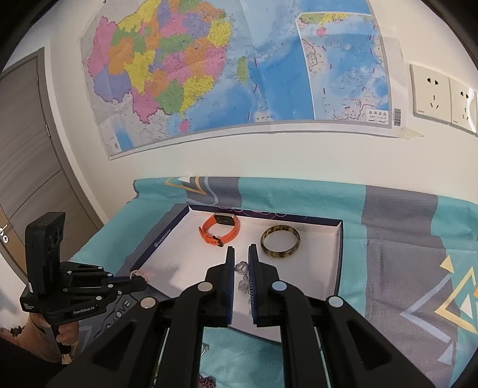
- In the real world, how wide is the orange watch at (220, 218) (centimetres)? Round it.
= 7
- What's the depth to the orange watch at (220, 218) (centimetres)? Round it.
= 34
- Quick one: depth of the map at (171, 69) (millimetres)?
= 290
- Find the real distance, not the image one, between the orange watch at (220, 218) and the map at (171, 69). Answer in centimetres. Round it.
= 34
